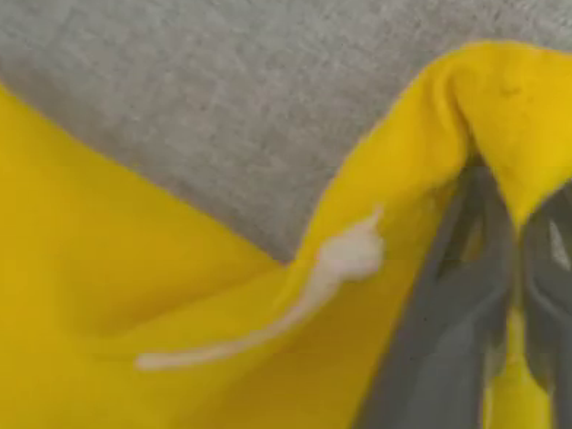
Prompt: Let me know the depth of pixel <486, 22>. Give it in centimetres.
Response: Around 10.4 cm.

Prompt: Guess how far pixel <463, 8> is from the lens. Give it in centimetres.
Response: It's roughly 10.4 cm from the lens.

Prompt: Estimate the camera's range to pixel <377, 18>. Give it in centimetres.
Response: Maybe 10.6 cm.

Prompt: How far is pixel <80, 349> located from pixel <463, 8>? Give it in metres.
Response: That's roughly 0.073 m.

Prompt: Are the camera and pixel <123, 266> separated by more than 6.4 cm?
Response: Yes.

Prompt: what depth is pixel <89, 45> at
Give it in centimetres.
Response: It's about 11.3 cm away.

